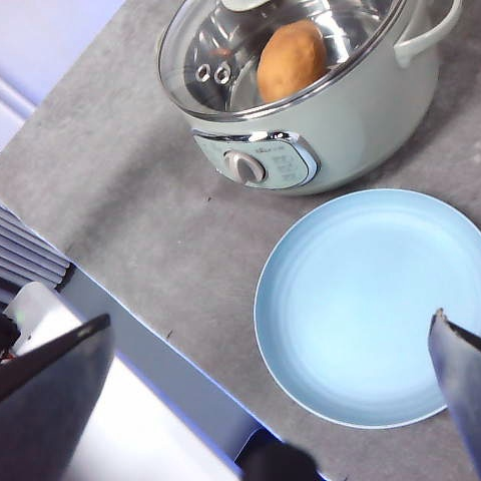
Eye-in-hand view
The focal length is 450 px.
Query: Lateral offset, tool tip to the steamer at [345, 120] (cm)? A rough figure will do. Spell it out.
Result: Right by six centimetres
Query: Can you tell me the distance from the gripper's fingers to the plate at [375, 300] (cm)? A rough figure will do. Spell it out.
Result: Twenty-six centimetres
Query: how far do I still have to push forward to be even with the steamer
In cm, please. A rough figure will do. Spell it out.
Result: Twenty-five centimetres
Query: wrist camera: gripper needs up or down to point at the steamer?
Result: Up
